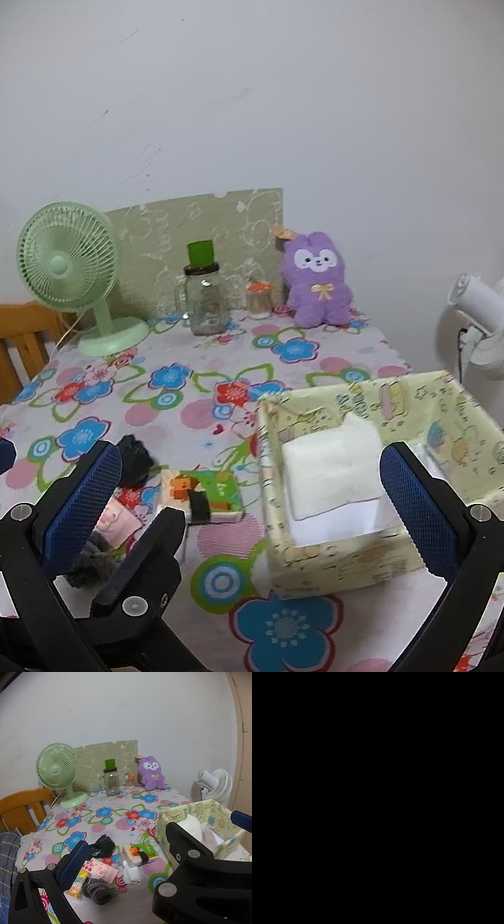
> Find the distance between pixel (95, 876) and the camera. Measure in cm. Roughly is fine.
23 centimeters
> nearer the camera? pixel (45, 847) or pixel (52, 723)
Pixel (45, 847)
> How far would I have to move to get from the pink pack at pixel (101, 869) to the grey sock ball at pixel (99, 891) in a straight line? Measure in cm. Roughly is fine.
7 centimeters
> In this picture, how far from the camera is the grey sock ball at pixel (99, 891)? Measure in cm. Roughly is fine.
16 centimeters
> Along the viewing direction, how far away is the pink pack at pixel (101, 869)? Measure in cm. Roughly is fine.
24 centimeters
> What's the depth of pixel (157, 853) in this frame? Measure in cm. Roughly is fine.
25 centimeters
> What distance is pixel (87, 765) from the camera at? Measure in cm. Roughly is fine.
68 centimeters
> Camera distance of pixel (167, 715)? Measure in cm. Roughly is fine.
62 centimeters
